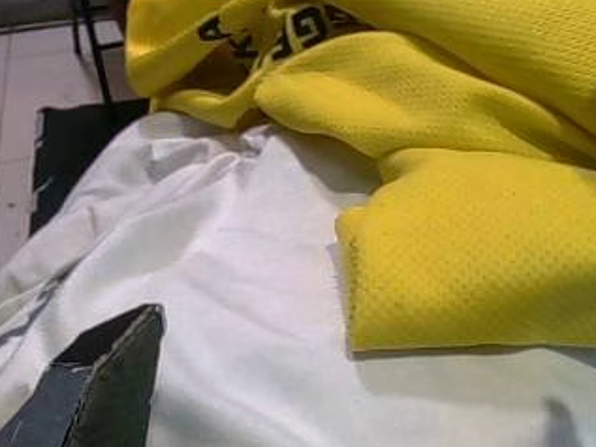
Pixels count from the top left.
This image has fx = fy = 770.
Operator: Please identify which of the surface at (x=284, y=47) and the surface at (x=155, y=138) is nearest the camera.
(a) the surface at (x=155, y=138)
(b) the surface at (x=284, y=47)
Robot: b
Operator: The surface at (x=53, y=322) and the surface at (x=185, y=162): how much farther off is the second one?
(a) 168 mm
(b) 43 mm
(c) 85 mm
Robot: c
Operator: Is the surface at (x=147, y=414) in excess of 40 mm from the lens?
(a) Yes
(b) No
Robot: a
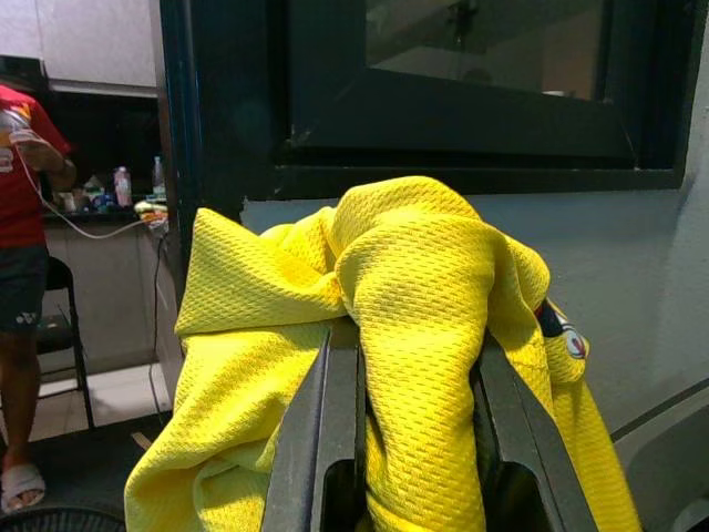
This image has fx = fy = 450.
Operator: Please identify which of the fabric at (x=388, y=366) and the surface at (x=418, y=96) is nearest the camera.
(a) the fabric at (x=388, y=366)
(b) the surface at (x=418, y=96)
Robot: a
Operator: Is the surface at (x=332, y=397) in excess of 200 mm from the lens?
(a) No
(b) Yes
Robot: a
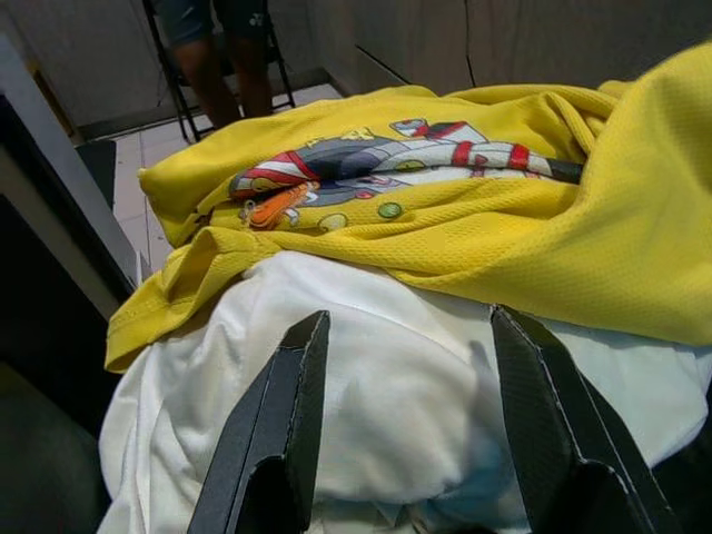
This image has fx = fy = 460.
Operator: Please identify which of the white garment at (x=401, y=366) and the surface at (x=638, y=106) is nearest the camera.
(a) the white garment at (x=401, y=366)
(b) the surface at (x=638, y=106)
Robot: a
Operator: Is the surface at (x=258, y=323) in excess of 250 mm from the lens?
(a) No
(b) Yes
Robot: a
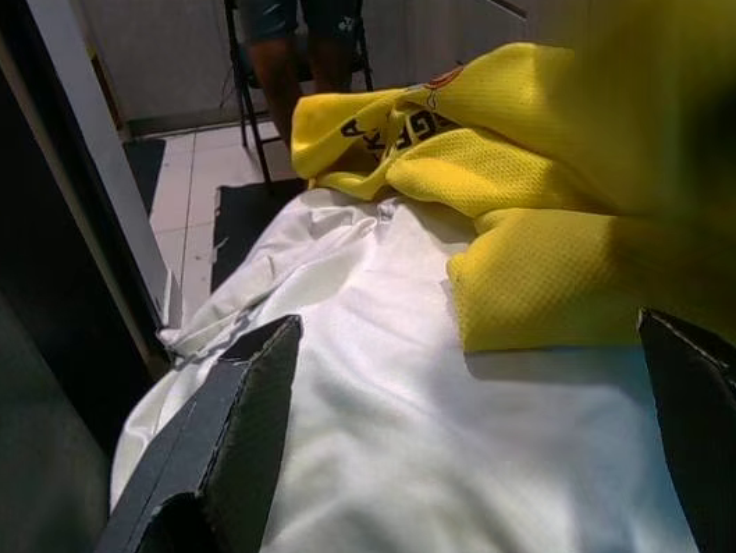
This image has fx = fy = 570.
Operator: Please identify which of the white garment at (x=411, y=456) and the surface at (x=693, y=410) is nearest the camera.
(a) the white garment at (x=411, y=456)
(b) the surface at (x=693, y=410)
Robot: b
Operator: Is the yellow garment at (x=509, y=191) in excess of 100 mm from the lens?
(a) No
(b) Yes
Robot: b
